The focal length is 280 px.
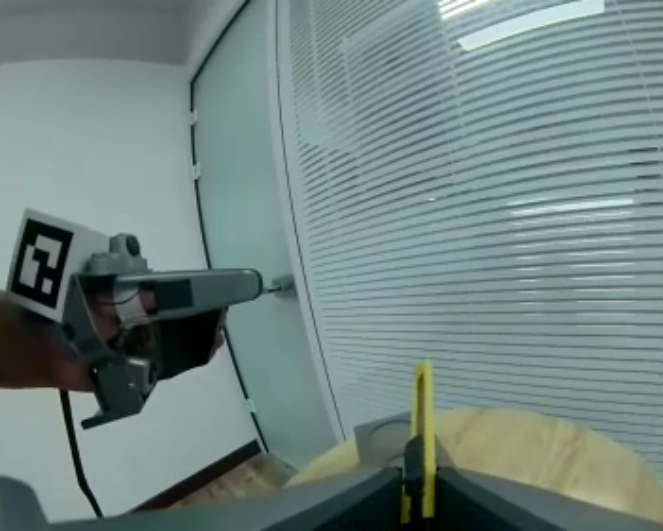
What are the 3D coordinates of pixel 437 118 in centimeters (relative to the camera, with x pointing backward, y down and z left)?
(-59.4, -33.7, -21.4)

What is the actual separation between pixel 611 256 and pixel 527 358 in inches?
10.54

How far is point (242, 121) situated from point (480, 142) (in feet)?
3.500

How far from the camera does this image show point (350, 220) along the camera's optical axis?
82.1cm

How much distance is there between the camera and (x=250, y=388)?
5.561 feet

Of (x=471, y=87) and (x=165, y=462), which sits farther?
(x=165, y=462)

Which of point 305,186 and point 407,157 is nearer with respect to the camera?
point 407,157

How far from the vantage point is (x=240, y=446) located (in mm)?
1717

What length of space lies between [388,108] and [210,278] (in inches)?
25.87

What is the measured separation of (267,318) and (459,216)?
98.3cm

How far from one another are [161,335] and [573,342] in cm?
62.9

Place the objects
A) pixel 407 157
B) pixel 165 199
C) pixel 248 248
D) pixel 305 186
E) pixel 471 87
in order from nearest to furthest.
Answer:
pixel 471 87, pixel 407 157, pixel 305 186, pixel 248 248, pixel 165 199

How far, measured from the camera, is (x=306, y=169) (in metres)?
0.937

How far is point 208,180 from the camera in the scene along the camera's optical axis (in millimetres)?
1630

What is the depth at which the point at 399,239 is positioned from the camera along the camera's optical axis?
0.701 metres

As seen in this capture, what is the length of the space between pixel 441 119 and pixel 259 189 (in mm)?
789

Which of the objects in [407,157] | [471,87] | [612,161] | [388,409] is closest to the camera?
[612,161]

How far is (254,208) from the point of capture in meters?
1.246

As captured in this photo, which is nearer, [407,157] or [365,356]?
[407,157]

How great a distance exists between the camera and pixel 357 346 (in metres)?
0.859

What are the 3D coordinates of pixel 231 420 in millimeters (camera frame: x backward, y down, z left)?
(-1719, 960, 701)

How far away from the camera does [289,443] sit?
1446mm

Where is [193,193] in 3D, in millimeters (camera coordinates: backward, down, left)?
(-1797, -449, 846)
